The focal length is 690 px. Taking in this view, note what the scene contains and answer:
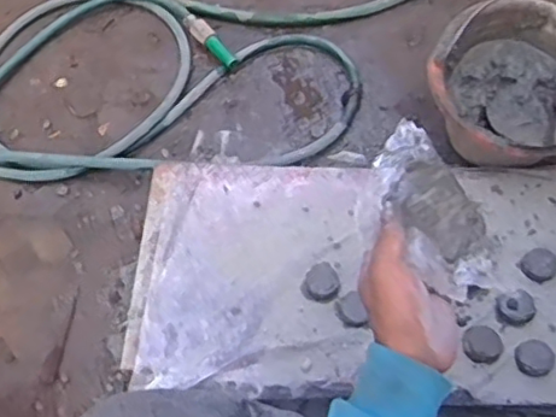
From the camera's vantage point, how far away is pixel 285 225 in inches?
37.76

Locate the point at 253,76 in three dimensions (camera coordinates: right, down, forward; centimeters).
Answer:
(-4.1, -22.2, 115.9)

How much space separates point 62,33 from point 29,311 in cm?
53.2

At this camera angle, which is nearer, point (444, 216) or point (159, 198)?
point (444, 216)

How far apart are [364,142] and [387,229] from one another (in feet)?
1.964

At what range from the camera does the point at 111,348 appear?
963mm

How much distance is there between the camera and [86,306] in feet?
3.261

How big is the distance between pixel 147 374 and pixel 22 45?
27.09 inches

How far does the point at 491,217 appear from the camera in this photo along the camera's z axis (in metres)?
0.946

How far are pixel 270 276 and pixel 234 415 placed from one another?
1.217 feet

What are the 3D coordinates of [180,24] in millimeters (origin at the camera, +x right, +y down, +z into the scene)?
(-174, -327, 1219)

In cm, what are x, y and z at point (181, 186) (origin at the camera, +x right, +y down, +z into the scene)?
(-14.1, -3.3, 100.2)

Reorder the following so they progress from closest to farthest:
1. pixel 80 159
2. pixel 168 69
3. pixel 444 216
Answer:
pixel 444 216 < pixel 80 159 < pixel 168 69

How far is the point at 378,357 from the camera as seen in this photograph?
487 millimetres

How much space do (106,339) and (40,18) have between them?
641 millimetres

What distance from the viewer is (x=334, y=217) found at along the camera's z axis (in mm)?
951

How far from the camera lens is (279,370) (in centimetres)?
87.3

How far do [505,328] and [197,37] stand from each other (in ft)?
2.297

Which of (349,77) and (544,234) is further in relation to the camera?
(349,77)

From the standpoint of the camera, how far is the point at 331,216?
0.953 meters

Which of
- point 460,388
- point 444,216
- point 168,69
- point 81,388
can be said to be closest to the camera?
point 444,216

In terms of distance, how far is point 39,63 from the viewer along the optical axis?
121.0 centimetres

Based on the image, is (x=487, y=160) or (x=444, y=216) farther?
(x=487, y=160)
